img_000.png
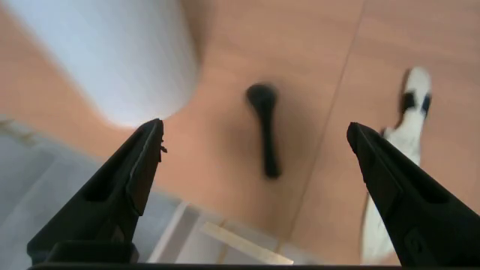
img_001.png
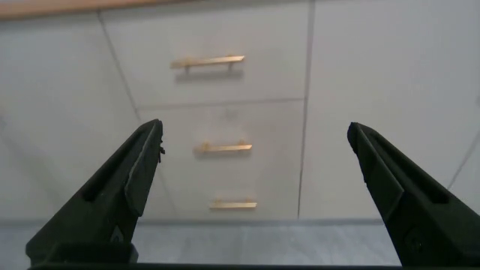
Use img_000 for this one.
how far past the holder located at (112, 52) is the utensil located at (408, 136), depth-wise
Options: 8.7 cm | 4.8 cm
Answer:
8.7 cm
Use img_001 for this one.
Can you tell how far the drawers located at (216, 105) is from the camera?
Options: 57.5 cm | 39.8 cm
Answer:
57.5 cm
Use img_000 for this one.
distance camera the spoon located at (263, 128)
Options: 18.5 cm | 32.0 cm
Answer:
32.0 cm
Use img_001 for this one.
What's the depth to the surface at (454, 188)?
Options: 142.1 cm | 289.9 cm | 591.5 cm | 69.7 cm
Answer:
69.7 cm
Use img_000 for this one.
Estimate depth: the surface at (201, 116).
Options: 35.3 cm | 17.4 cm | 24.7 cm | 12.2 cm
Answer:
35.3 cm
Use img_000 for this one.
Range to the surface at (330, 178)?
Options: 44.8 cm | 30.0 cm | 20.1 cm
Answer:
30.0 cm
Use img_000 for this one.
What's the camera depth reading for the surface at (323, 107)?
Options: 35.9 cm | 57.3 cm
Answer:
35.9 cm
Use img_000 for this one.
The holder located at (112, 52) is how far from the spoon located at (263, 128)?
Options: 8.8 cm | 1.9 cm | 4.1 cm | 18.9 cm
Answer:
18.9 cm
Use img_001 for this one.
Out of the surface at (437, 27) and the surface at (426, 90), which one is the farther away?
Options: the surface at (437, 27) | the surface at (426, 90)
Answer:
the surface at (426, 90)
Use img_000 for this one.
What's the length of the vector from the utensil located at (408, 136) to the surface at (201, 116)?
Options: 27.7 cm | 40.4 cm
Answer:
27.7 cm
